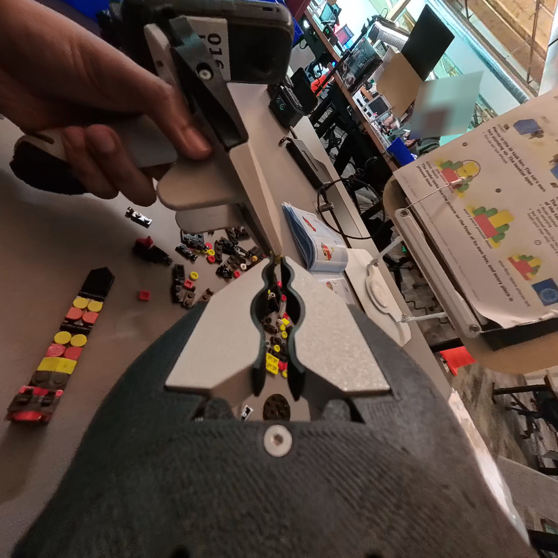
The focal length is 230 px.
Find the distance between point (462, 211) and the camera. (in centimetres) Roughly is fine.

About 34cm.

Estimate the real-world distance between point (374, 88) and point (504, 444). (in centimetres) Roughly is fine.

About 396cm.

Depth reading at point (504, 444)? (in centimetres) Roughly is fine.

About 270cm.

When you look at this picture and think about how far things are from the camera, which would you say is nearer, point (164, 35) or point (374, 88)?

Point (164, 35).

Between point (470, 301) and point (96, 148), which is further from where the shot was taken?

Point (470, 301).

How long would a straight line from point (462, 211) to point (96, 148) be? (in centimetres) Roughly is fine.

About 43cm.

Range to point (45, 30)? (in centimetres) Roughly is fine.

About 11cm.

